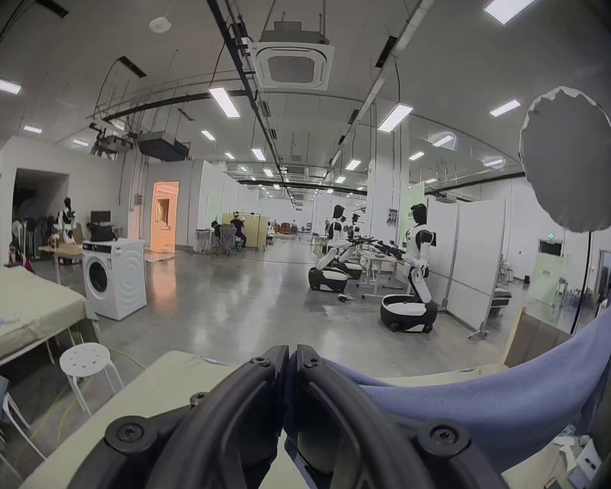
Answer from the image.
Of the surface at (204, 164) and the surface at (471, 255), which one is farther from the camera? surface at (204, 164)
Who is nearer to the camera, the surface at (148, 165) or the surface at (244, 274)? surface at (244, 274)
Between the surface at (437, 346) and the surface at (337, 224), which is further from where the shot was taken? surface at (337, 224)
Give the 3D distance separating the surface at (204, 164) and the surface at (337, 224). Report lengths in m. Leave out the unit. 5.3
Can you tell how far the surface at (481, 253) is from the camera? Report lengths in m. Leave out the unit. 2.4
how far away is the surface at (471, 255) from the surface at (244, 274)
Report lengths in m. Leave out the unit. 4.3
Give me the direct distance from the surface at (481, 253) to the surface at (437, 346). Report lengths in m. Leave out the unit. 1.5
